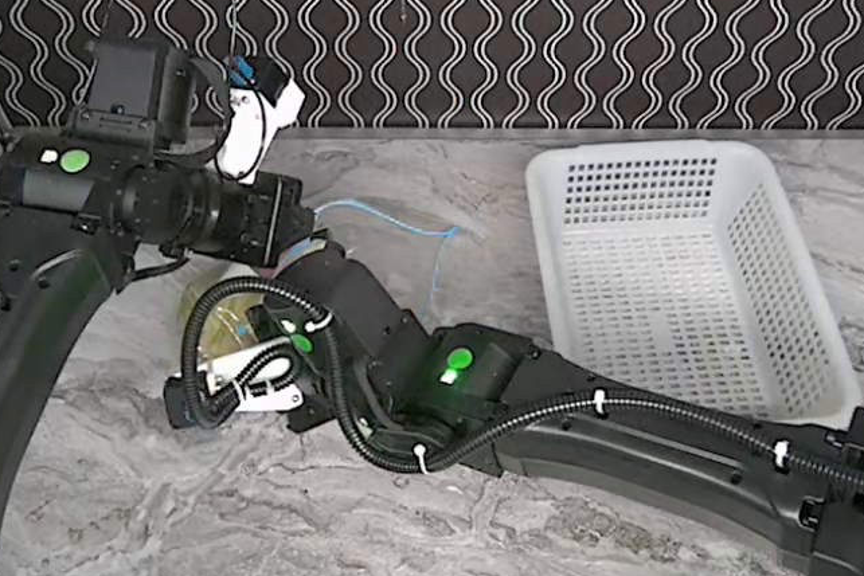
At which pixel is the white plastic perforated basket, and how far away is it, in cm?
(679, 271), 109.6 cm
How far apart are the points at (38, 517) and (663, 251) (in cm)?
69.4
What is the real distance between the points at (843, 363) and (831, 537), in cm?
48.0
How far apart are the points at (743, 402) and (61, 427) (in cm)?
67.3
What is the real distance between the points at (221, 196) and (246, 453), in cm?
37.6
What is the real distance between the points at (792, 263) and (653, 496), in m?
0.543
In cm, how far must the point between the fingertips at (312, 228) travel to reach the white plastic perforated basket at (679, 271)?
47.9
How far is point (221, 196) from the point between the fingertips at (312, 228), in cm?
12.9
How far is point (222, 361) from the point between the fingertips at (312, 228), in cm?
14.3
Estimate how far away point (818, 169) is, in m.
1.198
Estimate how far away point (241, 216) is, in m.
0.691
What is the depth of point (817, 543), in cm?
46.8
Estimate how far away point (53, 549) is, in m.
0.906
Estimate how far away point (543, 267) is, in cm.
96.9
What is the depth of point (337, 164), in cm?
120.4
